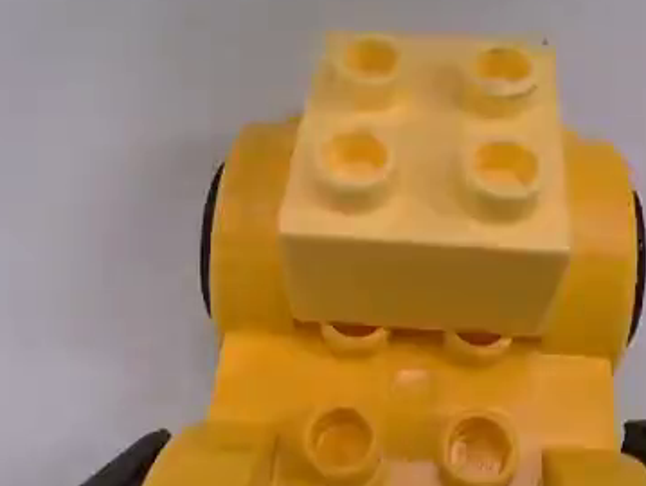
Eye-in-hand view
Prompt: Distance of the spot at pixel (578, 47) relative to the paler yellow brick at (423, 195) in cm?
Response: Around 9.3cm, point to point.

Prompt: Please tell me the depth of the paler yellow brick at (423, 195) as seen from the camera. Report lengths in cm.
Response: Looks like 7.7cm.

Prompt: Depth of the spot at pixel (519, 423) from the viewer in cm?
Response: Around 8.4cm.

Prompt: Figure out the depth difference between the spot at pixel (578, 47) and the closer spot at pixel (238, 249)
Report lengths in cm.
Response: 5.8cm farther.

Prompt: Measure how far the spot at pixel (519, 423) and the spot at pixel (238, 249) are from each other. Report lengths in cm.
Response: 4.1cm

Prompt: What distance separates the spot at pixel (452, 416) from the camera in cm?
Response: It's about 8.1cm away.

